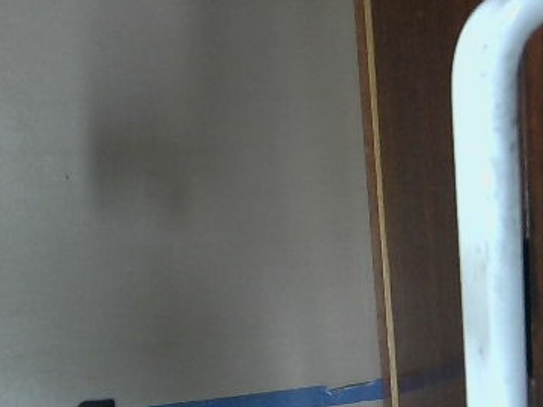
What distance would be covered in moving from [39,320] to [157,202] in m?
0.065

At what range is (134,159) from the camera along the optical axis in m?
0.276

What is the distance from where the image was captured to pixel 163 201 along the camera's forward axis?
282 mm

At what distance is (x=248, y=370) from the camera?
30.5 centimetres

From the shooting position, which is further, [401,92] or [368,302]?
[368,302]

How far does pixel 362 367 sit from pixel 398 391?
2.0 centimetres

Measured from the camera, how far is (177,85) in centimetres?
27.4

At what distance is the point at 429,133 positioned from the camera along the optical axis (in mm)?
241

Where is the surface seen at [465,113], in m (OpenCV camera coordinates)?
(0.038, -0.018, 0.136)

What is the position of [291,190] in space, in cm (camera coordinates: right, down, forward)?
(0.9, -0.6, 29.4)

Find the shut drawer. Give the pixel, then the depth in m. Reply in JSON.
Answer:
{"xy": [435, 98], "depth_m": 0.232}

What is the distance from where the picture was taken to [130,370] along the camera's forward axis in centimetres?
29.3

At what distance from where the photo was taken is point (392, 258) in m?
0.288

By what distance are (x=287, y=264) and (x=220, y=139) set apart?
0.061 m

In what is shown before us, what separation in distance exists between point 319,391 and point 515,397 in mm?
177

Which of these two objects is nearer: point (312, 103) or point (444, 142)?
point (444, 142)

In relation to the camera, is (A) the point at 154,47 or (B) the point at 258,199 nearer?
(A) the point at 154,47

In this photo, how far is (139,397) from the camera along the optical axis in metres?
0.296
